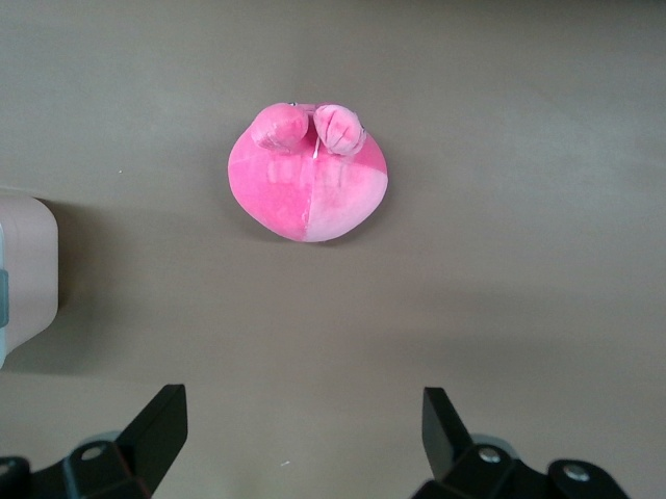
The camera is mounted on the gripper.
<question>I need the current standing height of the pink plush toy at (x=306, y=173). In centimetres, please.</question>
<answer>18.9 cm</answer>
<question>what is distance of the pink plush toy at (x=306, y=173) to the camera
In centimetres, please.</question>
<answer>41.6 cm</answer>
